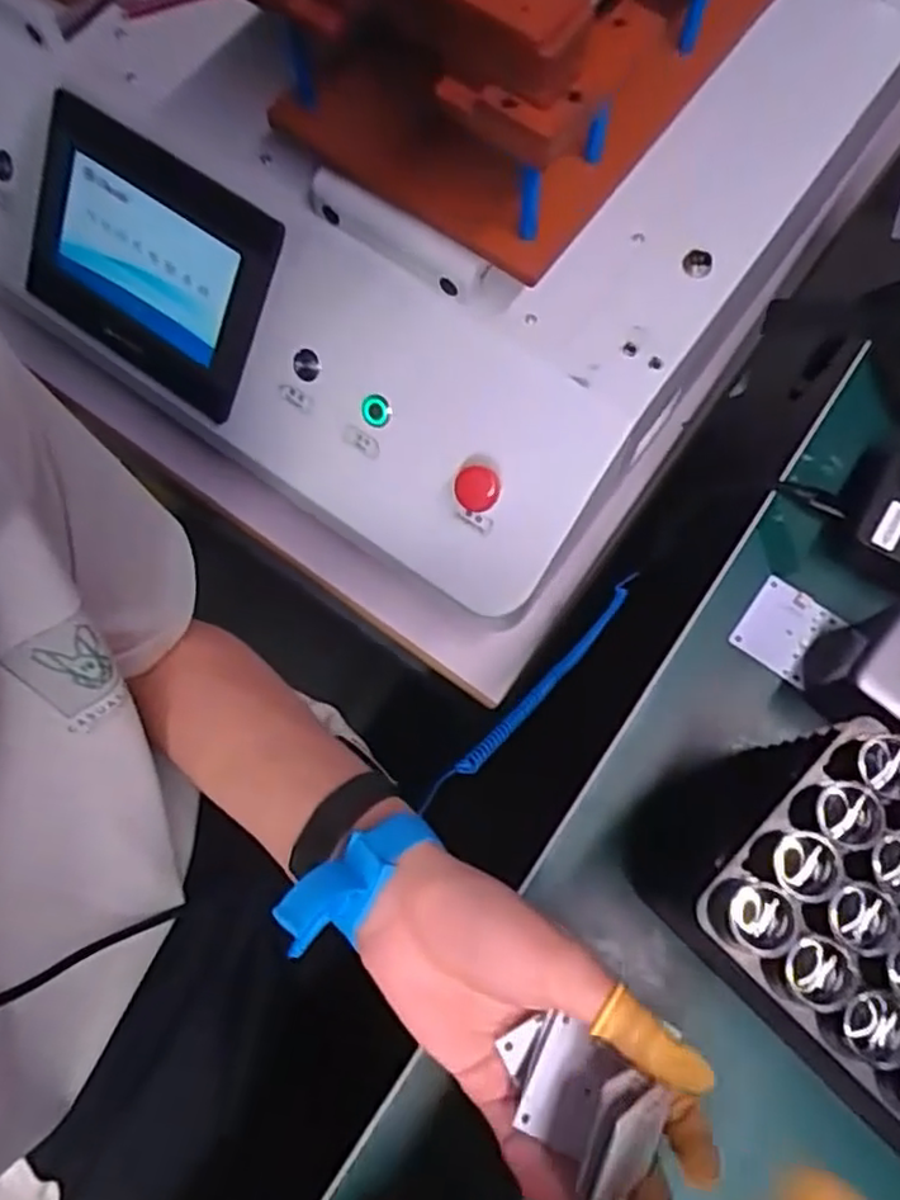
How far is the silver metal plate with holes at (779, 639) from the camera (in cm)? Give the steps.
Edges: (768, 577), (842, 627)
True size ≈ 4.7 cm
Size in the image = √((842 − 768)² + (627 − 577)²) = 89 px
Focal length ≈ 800 px
Depth = focal length × true size ÷ size in the image = 800 × 4.7 ÷ 89 = 42.2 cm
